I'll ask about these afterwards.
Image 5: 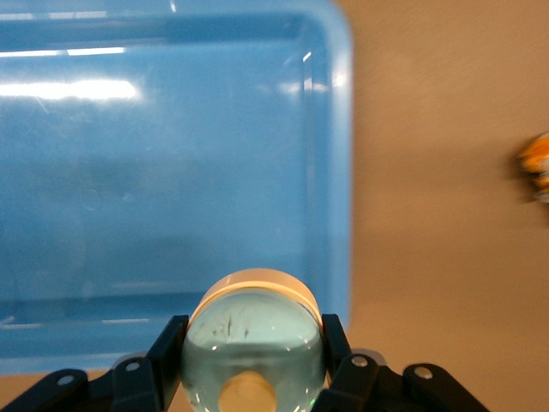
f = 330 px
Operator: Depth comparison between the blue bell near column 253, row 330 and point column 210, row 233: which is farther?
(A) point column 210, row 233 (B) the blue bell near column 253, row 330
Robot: A
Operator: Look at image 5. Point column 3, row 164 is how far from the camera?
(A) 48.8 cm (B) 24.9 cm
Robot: B
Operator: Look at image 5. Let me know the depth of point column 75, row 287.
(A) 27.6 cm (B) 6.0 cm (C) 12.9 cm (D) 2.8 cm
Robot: A
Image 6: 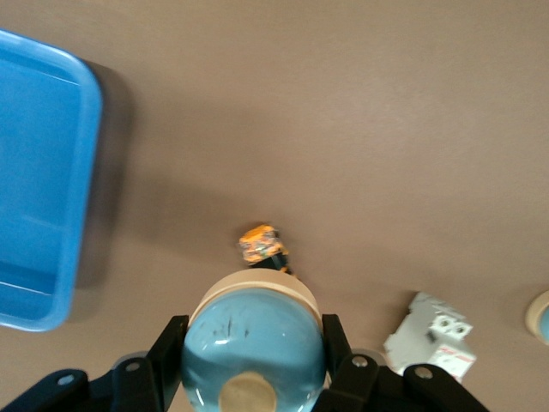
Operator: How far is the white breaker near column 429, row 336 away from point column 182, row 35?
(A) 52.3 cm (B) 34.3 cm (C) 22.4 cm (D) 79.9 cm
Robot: B
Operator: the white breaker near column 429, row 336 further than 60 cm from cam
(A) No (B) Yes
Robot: A
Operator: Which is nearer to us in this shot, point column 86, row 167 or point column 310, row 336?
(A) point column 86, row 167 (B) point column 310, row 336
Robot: B
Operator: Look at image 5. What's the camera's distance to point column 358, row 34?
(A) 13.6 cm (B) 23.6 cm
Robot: B
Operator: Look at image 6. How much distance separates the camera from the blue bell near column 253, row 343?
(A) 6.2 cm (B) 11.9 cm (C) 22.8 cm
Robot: B
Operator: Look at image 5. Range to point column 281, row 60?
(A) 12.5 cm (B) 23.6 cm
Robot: B
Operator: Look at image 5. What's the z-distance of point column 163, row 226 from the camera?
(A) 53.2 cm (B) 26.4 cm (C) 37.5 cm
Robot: B
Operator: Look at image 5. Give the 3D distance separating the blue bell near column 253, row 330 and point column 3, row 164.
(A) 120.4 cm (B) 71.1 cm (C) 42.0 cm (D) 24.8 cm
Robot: D
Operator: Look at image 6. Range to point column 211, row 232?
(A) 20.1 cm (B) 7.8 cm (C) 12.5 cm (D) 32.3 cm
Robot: D
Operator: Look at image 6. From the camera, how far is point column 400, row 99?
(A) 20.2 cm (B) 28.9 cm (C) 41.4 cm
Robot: B
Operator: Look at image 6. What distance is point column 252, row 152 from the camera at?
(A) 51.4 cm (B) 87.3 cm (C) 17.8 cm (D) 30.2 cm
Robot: D
